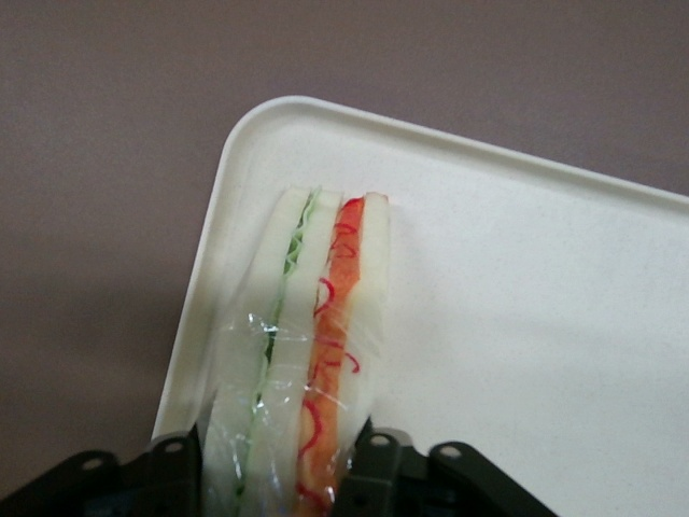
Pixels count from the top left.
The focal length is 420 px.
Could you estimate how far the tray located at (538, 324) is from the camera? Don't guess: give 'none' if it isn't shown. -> 0.204 m, roughly.
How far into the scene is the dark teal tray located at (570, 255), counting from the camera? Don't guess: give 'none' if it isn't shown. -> none
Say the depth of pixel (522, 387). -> 0.204 m.
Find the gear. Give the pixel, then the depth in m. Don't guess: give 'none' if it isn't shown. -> none
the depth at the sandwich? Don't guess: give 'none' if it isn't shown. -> I'd say 0.125 m.
